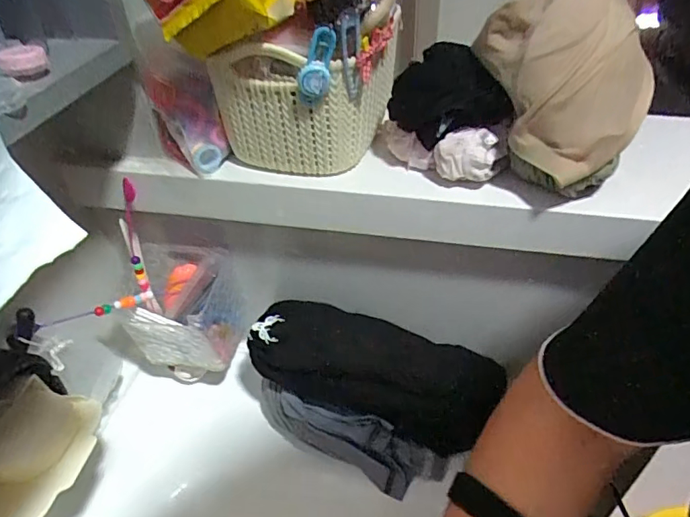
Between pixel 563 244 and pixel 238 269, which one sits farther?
pixel 238 269

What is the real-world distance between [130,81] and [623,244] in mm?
414

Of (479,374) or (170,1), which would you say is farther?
(479,374)

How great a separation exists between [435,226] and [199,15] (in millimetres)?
232

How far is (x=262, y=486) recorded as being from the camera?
49.8cm

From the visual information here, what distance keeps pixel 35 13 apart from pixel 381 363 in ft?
1.297

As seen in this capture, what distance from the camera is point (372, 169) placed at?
445 millimetres

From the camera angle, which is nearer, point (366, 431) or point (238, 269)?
point (366, 431)

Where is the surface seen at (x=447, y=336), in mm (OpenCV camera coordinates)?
(109, 83, 535)

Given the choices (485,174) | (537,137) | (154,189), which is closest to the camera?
(537,137)

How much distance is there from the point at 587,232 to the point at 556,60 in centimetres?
13.5

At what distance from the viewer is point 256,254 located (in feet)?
1.671

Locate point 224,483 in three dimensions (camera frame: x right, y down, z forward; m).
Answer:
(-0.115, 0.217, 0.493)

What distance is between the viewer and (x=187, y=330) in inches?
19.34

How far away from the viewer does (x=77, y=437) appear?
1.331 ft

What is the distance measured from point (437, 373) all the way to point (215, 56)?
0.347 metres

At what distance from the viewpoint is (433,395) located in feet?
1.632

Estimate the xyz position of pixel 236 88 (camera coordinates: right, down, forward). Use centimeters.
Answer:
(-8.2, -13.0, 39.0)

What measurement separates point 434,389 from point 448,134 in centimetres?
24.8

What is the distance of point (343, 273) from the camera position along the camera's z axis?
50.5cm

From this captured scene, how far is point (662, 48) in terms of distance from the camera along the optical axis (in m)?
0.443

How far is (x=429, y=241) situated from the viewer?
437 millimetres

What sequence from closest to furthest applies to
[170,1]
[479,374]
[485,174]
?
[170,1] → [485,174] → [479,374]
